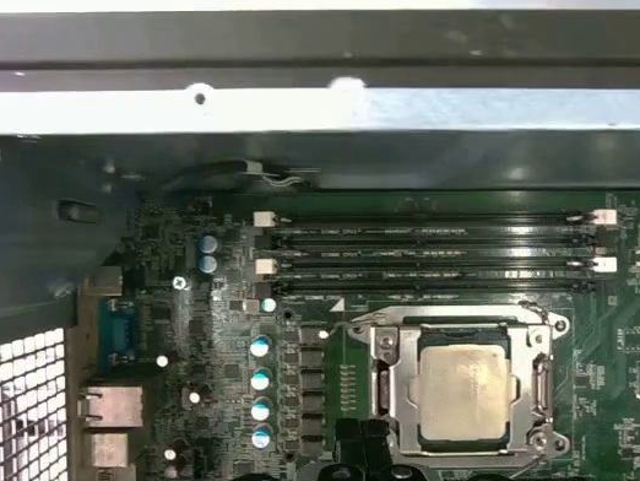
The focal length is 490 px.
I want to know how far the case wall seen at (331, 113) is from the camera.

76 mm.

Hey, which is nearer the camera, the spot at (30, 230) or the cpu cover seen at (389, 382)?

The spot at (30, 230).

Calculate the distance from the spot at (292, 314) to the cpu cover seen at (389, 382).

53 mm.

